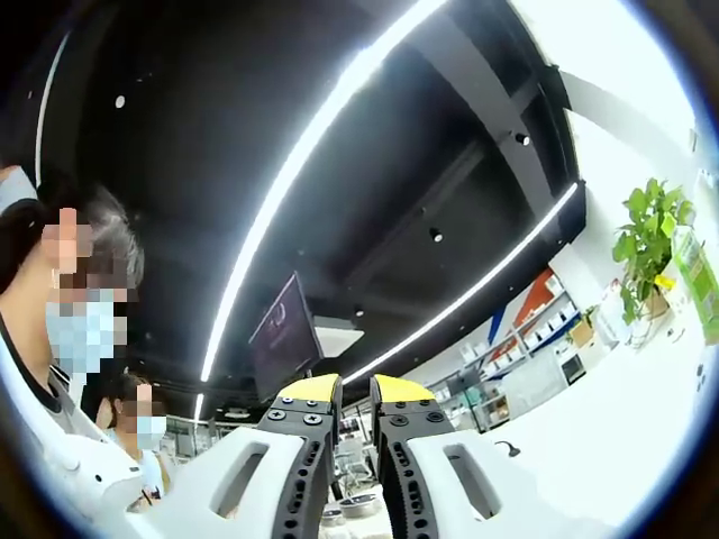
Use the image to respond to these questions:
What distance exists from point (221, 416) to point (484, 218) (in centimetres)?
763.3

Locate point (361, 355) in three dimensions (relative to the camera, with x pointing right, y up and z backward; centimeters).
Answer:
(8.1, -177.1, -459.0)

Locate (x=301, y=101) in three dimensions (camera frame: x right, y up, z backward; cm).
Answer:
(-45.8, 137.5, -156.2)

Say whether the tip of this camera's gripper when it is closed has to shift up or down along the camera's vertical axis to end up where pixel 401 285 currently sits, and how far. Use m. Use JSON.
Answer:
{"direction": "down", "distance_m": 0.200}

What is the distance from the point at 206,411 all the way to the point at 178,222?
621.5 centimetres

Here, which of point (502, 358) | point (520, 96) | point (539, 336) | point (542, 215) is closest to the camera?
point (520, 96)

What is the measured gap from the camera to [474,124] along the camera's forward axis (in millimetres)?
1939

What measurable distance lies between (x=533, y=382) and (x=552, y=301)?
12.634 feet

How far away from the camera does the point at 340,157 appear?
79.37 inches

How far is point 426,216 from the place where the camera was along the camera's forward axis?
2665 mm

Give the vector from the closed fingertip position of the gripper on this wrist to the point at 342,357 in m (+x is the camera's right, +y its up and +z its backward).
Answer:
(-0.315, -1.740, -4.391)

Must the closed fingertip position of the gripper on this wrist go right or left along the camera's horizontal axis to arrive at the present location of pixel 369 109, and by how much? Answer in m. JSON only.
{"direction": "right", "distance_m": 0.092}

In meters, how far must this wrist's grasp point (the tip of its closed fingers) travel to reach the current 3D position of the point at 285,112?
2.083

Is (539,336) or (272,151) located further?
(539,336)

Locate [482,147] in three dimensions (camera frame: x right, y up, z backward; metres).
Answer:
(1.409, 1.359, -2.144)

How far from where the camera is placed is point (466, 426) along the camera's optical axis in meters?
3.104

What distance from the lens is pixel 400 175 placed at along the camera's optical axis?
2.260 m

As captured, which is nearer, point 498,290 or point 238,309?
point 238,309

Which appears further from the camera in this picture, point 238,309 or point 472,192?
point 238,309

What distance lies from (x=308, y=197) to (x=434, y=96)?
1589mm

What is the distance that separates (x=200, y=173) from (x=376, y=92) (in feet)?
5.751

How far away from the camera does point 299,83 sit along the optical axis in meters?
1.441

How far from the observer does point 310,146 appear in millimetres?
1423

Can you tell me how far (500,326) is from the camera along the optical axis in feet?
15.475

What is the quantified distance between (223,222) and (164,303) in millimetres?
1830

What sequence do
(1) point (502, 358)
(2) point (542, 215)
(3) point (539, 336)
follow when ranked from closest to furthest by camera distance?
(2) point (542, 215), (3) point (539, 336), (1) point (502, 358)

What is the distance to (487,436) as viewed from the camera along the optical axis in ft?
2.610
